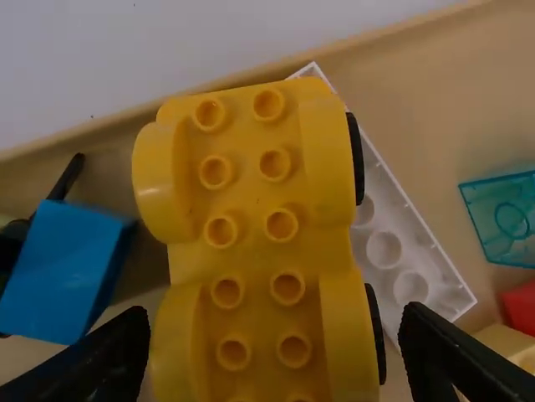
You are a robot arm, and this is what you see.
the red block seen at x=519, y=301 side relative to gripper (left/right) = Right
tool-frame planar end effector move to the yellow block seen at x=242, y=171 = Left by 8 mm and up by 45 mm
the yellow block seen at x=242, y=171 depth along approach from the fingertips = 6 mm
